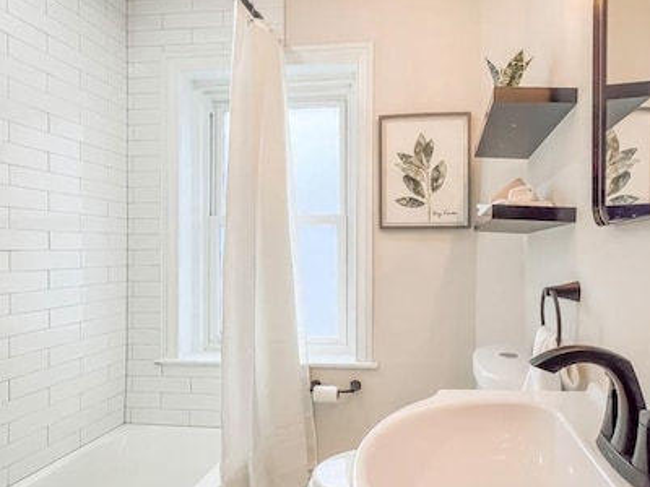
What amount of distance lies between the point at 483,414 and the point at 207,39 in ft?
6.73

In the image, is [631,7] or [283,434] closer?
[631,7]

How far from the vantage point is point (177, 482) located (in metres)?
1.93

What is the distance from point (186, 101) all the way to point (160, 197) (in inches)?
19.5

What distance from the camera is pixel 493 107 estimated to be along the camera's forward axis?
1185mm

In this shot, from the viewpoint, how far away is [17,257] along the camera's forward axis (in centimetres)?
167

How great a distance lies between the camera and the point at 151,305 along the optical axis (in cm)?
216

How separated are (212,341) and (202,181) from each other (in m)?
0.83

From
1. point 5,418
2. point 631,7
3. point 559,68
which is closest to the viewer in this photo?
point 631,7

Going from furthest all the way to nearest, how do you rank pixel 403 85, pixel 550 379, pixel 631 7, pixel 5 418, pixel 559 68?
pixel 403 85, pixel 5 418, pixel 559 68, pixel 550 379, pixel 631 7

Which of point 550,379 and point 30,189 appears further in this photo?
point 30,189

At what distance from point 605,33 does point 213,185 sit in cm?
185

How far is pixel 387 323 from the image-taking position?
1.89 meters

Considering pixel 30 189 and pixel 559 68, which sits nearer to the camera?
pixel 559 68

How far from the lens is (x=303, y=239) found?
2.15 metres

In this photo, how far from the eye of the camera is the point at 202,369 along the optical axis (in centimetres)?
209

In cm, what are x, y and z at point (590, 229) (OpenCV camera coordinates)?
(65, -3, 98)

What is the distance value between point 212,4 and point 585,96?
5.86ft

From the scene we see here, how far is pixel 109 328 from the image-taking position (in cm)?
208

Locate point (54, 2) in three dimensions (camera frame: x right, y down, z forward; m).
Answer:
(-1.08, -0.97, 1.85)

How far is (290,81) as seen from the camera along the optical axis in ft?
6.98

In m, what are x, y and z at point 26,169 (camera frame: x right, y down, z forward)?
(-1.10, -0.27, 1.70)

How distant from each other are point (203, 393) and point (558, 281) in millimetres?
1651
